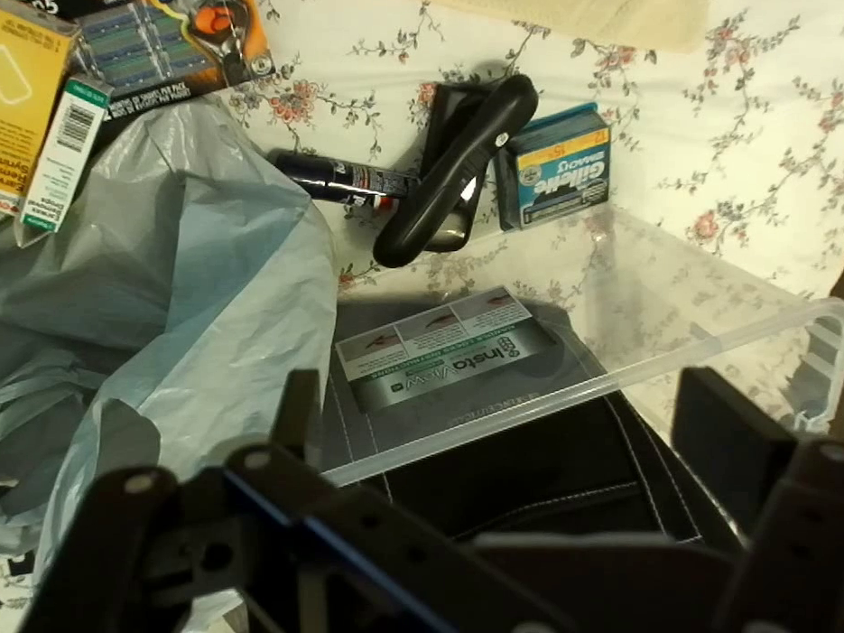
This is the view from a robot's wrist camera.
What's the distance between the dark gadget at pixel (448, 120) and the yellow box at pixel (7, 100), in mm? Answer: 327 mm
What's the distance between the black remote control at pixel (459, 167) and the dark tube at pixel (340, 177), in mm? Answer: 99 mm
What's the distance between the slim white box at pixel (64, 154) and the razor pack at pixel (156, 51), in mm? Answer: 99 mm
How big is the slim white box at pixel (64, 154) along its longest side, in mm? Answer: 124 mm
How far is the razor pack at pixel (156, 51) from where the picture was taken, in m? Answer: 0.468 m
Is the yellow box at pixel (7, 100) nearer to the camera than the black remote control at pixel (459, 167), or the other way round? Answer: The yellow box
